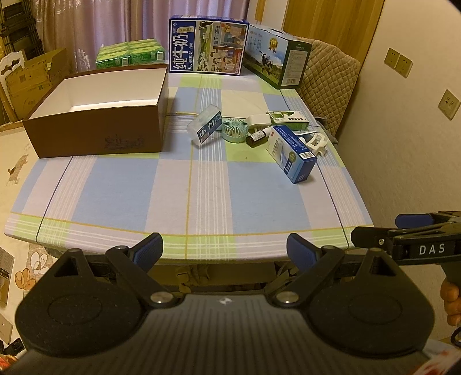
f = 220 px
The cardboard box at (114, 110) is how far from the camera? A rough figure will do. -> From the viewpoint of this photo, the cardboard box at (114, 110) is 35 cm away.
I'm about to grab the small fan. How wide is it? A rough figure will do. -> From the image, the width of the small fan is estimated at 6 cm.
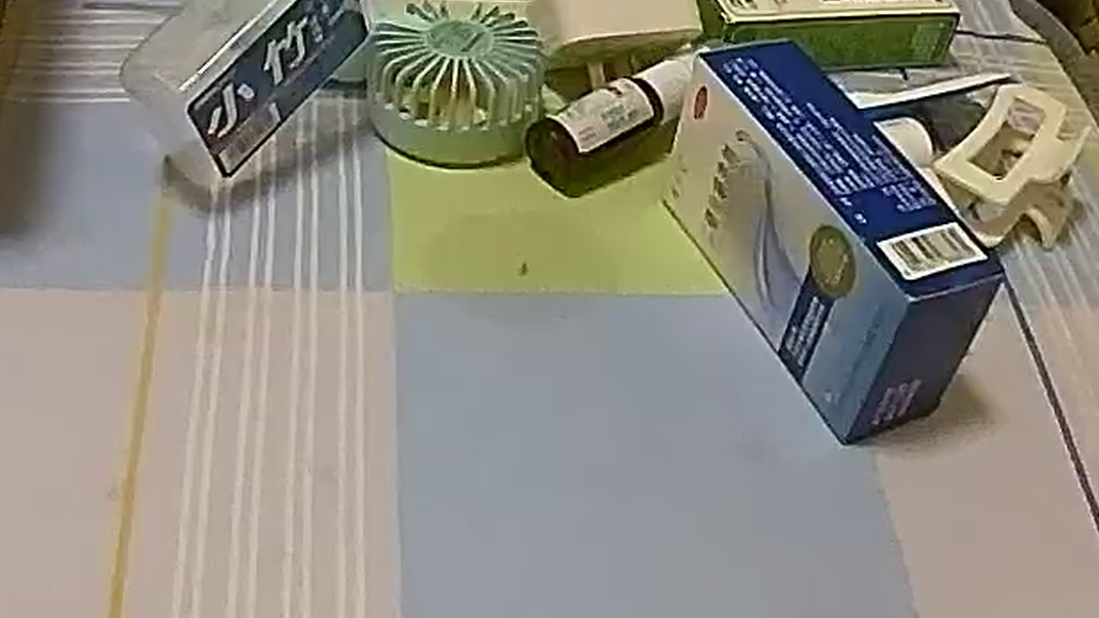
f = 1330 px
The small bottle at (590, 143) is how far from the camera? A rough figure will do. -> From the viewpoint of this photo, the small bottle at (590, 143) is 45 cm away.
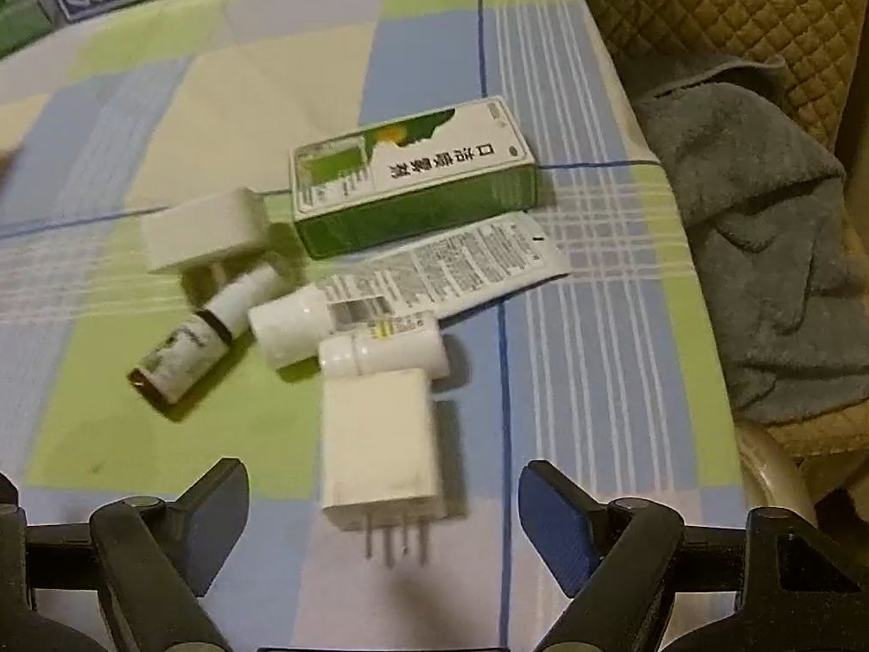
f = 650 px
The green-and-white box at (453, 166) is how far from the camera? A rough figure will do. -> From the viewpoint of this photo, the green-and-white box at (453, 166) is 29 cm away.
